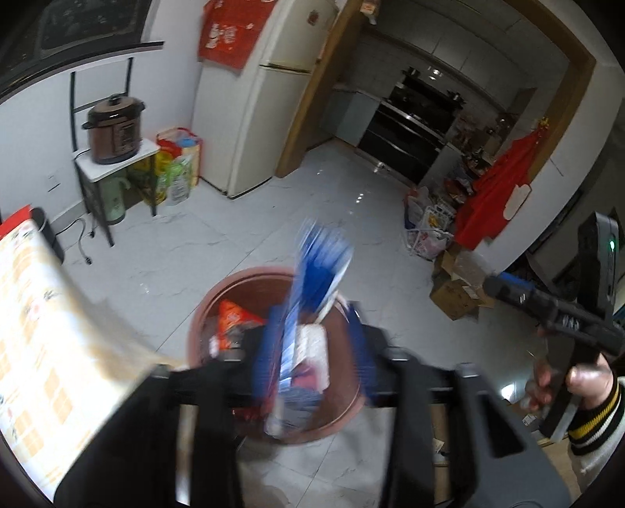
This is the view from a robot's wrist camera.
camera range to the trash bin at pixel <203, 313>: 28cm.
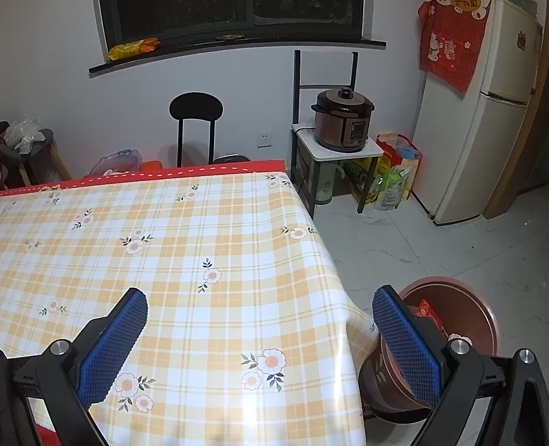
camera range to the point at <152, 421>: 28cm.
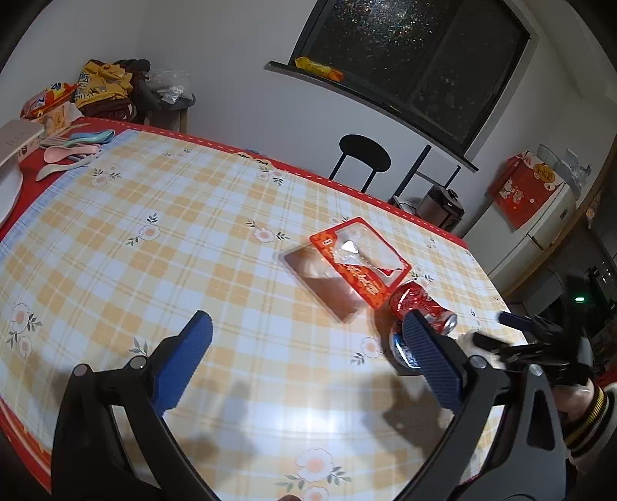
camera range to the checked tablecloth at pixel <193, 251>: 28cm.
